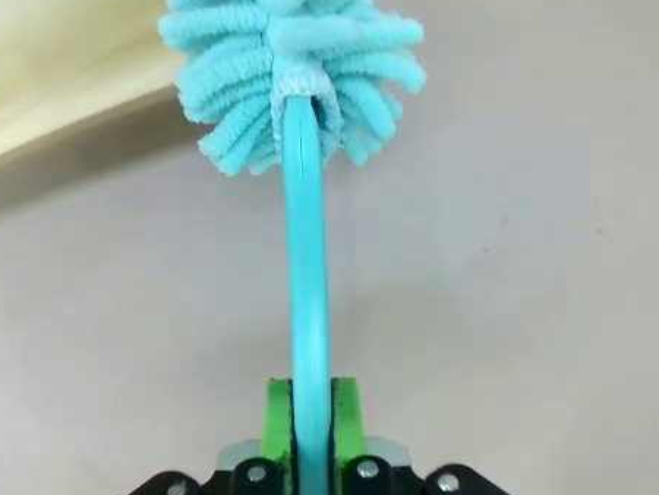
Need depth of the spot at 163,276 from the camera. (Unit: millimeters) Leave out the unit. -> 379
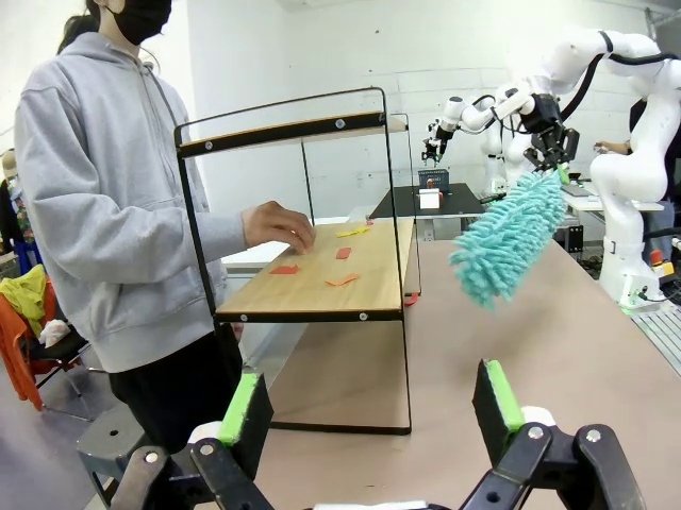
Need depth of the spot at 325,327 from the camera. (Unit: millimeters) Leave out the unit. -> 684
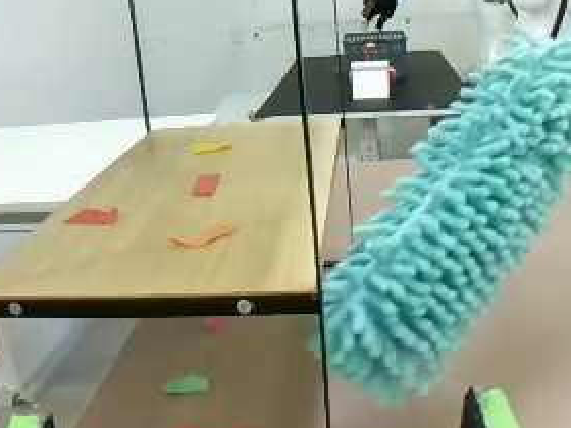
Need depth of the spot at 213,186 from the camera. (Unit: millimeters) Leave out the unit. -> 540
